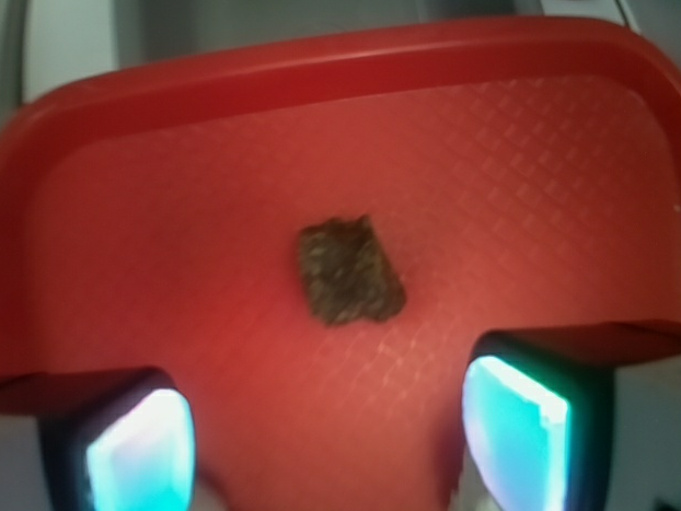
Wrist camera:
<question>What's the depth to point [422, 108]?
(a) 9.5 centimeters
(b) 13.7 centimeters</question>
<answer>(b)</answer>
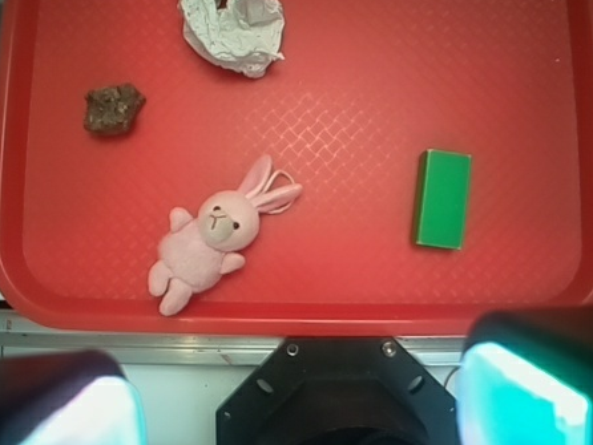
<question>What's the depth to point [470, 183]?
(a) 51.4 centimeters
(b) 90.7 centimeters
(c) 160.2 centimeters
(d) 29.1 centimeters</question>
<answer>(d)</answer>
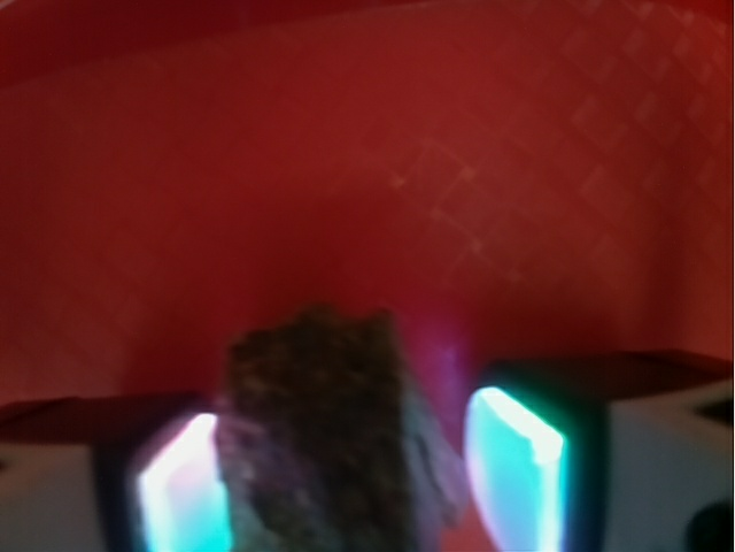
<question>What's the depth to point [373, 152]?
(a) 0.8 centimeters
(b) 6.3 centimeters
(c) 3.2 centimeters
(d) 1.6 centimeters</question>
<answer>(b)</answer>
